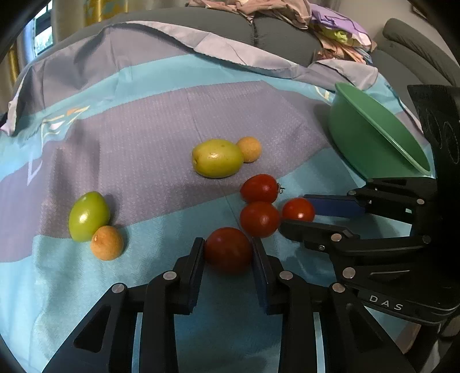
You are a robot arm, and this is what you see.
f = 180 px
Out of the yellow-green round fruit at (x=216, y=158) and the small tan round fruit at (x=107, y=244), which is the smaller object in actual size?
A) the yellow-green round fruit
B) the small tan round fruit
B
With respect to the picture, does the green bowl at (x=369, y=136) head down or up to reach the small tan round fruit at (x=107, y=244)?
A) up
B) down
B
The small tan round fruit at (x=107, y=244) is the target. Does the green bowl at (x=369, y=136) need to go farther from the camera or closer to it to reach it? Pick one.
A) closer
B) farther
A
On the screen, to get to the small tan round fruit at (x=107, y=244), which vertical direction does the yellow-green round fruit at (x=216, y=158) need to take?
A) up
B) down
B
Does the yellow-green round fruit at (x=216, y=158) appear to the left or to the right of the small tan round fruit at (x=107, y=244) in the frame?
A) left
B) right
B
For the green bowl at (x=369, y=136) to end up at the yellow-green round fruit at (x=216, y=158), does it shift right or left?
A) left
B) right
A
